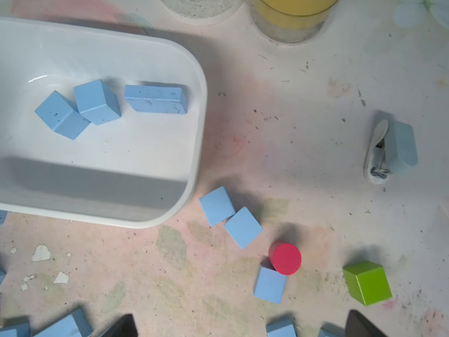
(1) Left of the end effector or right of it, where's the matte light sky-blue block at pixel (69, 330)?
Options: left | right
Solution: left
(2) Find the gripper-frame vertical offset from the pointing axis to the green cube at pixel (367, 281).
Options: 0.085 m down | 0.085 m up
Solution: 0.085 m down
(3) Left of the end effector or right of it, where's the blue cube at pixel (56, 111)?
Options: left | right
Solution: left
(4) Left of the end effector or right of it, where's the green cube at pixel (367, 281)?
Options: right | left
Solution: right
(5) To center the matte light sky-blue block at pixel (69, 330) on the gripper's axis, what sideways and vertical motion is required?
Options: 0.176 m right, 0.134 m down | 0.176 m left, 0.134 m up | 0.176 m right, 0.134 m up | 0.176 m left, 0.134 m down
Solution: 0.176 m left, 0.134 m down
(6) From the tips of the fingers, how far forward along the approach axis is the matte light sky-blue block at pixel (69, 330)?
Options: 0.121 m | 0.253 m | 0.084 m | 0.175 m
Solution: 0.084 m
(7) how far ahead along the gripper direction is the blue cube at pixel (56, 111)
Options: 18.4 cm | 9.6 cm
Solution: 18.4 cm
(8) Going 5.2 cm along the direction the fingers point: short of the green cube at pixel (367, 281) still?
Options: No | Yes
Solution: Yes
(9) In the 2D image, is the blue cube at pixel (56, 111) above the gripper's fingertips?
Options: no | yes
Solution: yes
